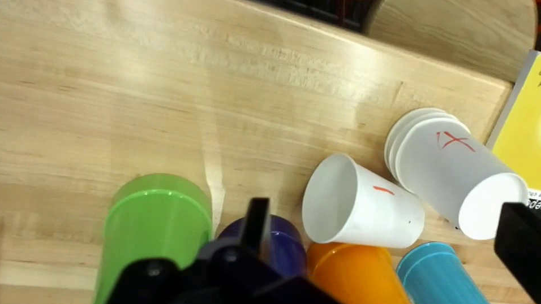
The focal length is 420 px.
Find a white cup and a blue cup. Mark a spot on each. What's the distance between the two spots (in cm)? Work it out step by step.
White cup: at (361, 212), depth ≈ 33.7 cm
Blue cup: at (439, 286), depth ≈ 42.3 cm
Gap across the image ≈ 12.3 cm
Depth gap = 42.3 - 33.7 = 8.6 cm
Distance = √(gap across the image² + depth gap²) = √(12.3² + 8.6²) = 15.0 cm
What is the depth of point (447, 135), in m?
0.340
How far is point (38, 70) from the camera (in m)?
0.292
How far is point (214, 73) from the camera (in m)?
0.321
